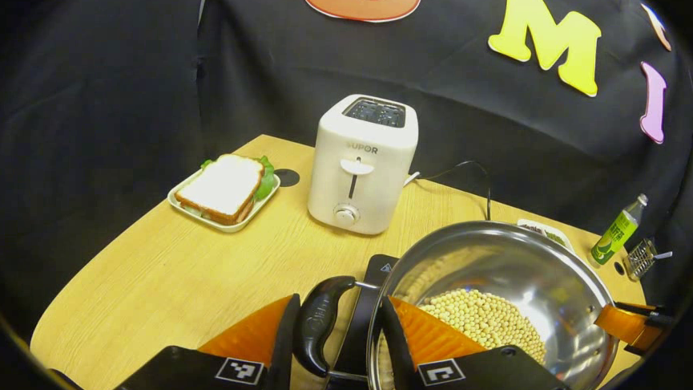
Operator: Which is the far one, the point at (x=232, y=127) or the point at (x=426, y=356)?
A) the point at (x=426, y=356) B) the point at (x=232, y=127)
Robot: B
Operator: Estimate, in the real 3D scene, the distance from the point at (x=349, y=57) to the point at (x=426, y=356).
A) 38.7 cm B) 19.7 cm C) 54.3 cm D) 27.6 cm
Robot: C
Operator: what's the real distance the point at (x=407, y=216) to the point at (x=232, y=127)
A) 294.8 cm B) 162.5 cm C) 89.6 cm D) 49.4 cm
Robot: D
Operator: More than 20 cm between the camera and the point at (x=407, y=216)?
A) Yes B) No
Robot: A
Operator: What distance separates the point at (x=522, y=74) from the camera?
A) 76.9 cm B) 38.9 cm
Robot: B
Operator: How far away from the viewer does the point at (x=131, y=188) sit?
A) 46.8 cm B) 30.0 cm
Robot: A
